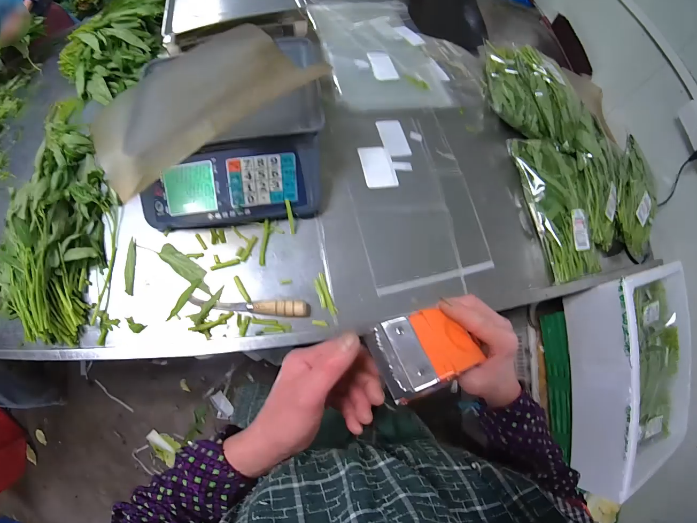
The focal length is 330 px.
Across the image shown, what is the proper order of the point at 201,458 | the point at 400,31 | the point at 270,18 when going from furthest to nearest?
the point at 400,31 > the point at 270,18 > the point at 201,458

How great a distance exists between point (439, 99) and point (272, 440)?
30.37 inches

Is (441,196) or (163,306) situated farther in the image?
(441,196)

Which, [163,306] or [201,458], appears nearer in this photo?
[201,458]

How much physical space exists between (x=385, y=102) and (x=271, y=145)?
0.32 meters

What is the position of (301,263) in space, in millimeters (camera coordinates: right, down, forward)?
(-79, 3, 559)

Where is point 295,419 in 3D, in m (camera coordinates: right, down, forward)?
(-0.036, 0.114, 0.215)

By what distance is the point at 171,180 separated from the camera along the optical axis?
483 millimetres

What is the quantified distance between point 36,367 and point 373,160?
1.76 meters

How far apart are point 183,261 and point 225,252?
0.08 m

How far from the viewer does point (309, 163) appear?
0.53 m

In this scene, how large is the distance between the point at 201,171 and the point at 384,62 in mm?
519

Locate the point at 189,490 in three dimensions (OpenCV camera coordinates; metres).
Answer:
(-0.141, 0.211, 0.220)

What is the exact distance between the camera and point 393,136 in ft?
2.14

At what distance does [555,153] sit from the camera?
0.66 m

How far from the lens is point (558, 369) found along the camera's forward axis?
785mm

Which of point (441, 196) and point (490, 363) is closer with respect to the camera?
point (490, 363)

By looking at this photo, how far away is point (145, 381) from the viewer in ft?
3.75

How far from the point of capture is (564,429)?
0.74 meters

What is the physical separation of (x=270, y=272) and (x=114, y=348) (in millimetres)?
320

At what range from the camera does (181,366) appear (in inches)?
47.44

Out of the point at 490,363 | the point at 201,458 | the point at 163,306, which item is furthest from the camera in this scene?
the point at 163,306

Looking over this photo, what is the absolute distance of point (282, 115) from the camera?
0.47 metres
